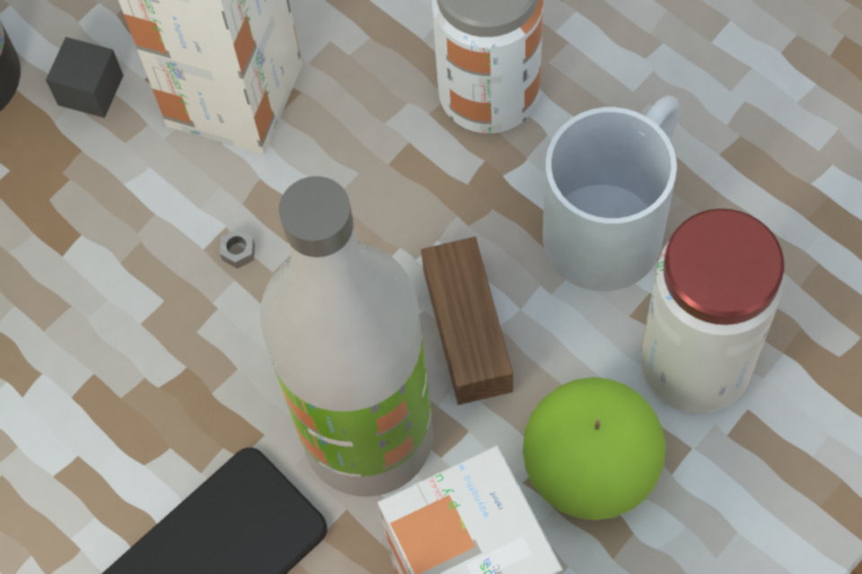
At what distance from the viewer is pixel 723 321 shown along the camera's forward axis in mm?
871

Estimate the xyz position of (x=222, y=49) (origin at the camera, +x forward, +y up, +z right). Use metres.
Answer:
(0.965, 0.132, -0.116)

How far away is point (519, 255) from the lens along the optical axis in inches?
41.08

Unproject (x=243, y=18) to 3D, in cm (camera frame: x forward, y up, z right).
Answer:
(95.9, 14.8, -10.3)

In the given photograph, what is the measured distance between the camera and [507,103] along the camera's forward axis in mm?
1039

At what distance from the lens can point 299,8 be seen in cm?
111.8

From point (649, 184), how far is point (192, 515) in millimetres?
327

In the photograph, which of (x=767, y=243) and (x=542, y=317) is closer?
(x=767, y=243)

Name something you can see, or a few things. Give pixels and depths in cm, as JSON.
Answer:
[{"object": "mug", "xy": [610, 184], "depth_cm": 105.4}, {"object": "bottle", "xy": [347, 347], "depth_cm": 80.0}]

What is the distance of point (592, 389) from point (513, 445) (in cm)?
7.9

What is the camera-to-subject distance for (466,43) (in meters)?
0.977

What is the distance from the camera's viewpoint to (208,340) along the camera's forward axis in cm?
103.0

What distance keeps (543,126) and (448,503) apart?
31.5 centimetres

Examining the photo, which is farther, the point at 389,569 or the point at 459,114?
the point at 459,114

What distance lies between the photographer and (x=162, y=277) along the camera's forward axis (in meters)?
1.047

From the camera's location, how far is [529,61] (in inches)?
39.80

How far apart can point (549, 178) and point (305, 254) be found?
255mm
